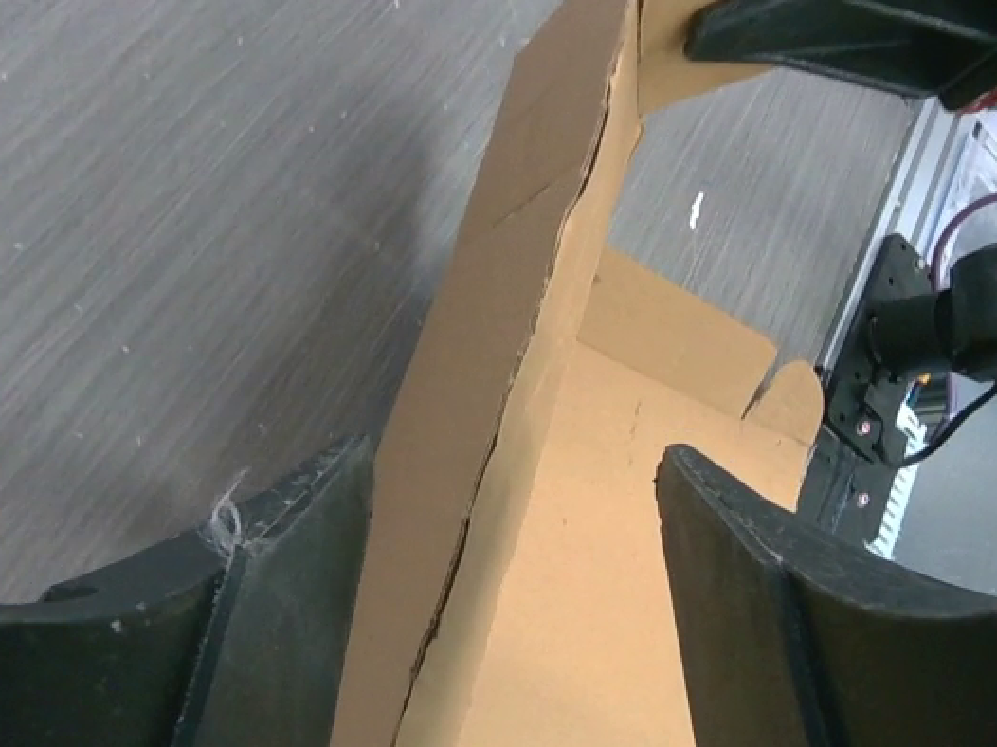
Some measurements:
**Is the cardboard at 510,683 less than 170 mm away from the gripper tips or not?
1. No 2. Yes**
1

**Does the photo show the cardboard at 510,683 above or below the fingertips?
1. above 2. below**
2

